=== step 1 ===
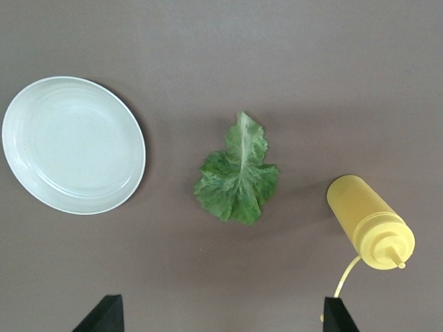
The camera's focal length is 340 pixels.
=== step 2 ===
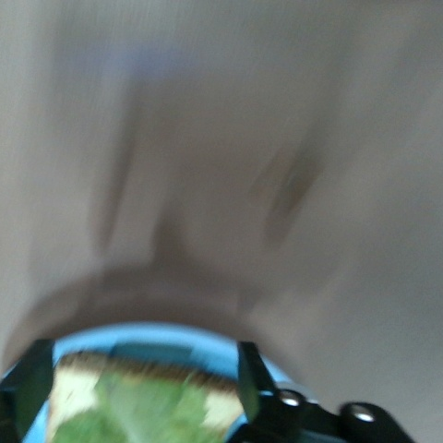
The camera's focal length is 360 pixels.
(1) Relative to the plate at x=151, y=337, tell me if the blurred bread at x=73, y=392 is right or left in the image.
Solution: left
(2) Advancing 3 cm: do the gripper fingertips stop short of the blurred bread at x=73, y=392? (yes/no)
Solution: no
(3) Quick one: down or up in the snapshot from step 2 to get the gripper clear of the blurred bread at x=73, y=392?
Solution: up
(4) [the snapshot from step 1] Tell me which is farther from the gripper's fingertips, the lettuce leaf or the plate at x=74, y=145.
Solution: plate
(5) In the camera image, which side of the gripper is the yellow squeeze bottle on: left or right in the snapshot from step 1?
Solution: right
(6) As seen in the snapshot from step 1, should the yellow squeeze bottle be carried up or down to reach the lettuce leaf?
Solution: up
